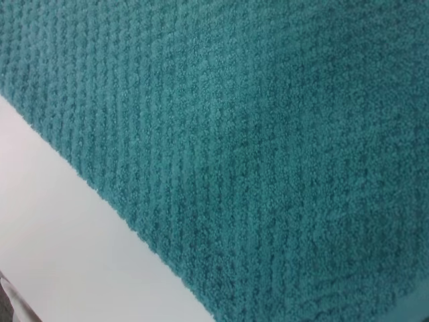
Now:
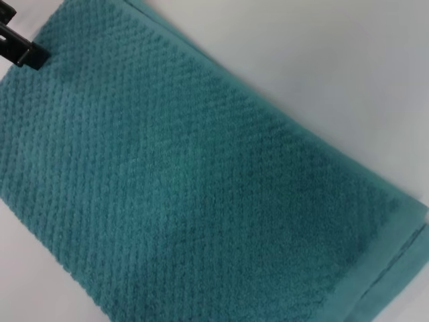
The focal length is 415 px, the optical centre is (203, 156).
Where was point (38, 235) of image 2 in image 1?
[53, 143]
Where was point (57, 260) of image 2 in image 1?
[79, 174]
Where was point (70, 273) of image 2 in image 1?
[96, 190]
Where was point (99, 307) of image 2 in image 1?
[135, 233]
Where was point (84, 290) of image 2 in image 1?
[115, 211]
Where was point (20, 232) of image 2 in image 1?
[31, 139]
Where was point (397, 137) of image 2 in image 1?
out of view
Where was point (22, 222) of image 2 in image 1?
[32, 127]
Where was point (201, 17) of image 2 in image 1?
out of view
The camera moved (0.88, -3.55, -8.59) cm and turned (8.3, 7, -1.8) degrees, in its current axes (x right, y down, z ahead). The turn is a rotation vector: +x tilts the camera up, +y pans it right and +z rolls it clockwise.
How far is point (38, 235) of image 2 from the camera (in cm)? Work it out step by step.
In image 1: (53, 143)
Lens distortion: small
With the camera's turn undone = (53, 143) rotated by (-8.3, -7, 1.8) degrees = (-9, 198)
Parallax in x = -9 - 38 = -47 px
Pixels from centre = -9 - 203 = -212 px
Depth = (focal length · move right - pixels from centre · move ahead) / parallax = (415 · 0.88 - (-212) · (-8.59)) / (-47) = (365.2 - 1821.08) / (-47) = -1455.88 / (-47) = 31.0 cm
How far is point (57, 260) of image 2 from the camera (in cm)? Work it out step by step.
In image 1: (79, 174)
Lens distortion: small
With the camera's turn undone = (79, 174) rotated by (-8.3, -7, 1.8) degrees = (17, 232)
Parallax in x = 17 - 57 = -40 px
Pixels from centre = 17 - 203 = -186 px
Depth = (focal length · move right - pixels from centre · move ahead) / parallax = (415 · 0.88 - (-186) · (-8.59)) / (-40) = (365.2 - 1597.74) / (-40) = -1232.54 / (-40) = 30.8 cm
